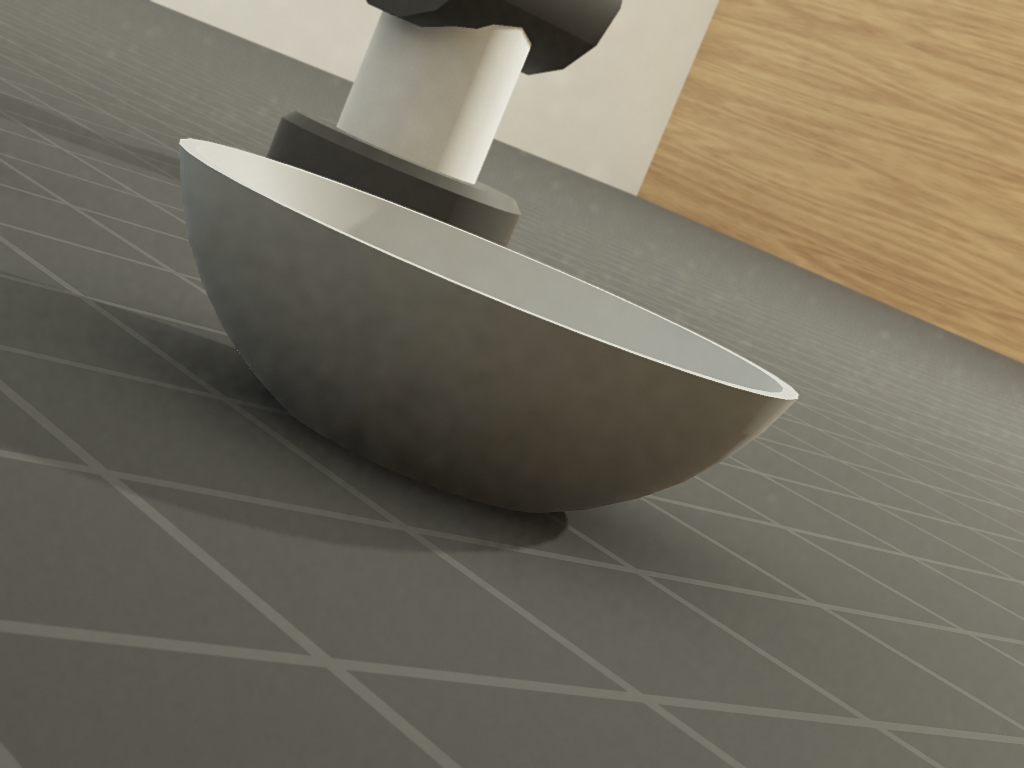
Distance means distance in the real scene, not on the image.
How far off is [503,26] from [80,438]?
43.9cm

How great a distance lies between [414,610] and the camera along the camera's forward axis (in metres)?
0.24

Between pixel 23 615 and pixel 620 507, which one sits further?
pixel 620 507

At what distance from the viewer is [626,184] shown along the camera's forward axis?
4731 mm

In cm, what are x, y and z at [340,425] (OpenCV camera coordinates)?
(-2.9, 0.7, 31.4)

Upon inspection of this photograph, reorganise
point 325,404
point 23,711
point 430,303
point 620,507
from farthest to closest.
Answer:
point 620,507
point 325,404
point 430,303
point 23,711

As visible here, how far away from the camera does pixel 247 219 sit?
30.0cm

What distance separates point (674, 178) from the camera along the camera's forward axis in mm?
4689

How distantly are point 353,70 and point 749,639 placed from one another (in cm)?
386.9

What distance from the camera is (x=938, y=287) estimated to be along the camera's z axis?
408.9 cm

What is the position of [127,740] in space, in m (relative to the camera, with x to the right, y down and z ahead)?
(-0.034, 0.031, 0.166)

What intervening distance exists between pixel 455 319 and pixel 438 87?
0.40 meters

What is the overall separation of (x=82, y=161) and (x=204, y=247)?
0.28 m

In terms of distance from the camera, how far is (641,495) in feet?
1.08

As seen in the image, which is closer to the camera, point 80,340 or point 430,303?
point 430,303

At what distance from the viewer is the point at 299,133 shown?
669 mm

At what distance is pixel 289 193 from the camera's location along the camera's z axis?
14.84 inches
